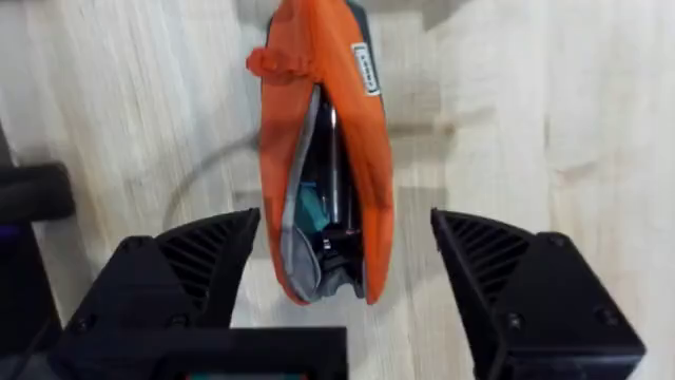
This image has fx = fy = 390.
(1) Does the unzipped bag located at [321, 148] sit beyond the 590 mm mark from the camera? Answer yes or no.
Solution: no
(2) How far from the point at [139, 89] is the unzipped bag located at [321, 148] in millimeters?
Solution: That's roughly 157 mm.
(3) Please tell me the depth of the point at [34, 109] as seen from the camera. Answer in millimeters.
Solution: 311 mm.
(4) how far is it the point at [537, 200] to the point at [233, 152]
Answer in millimeters.
Solution: About 272 mm.
(5) Quick one: depth of the point at [233, 152] in millimeters?
Solution: It's about 326 mm away.
(6) Please report the distance between the lens and the point at [617, 170]. Answer in millimeters.
Solution: The point at [617, 170] sits about 346 mm away.
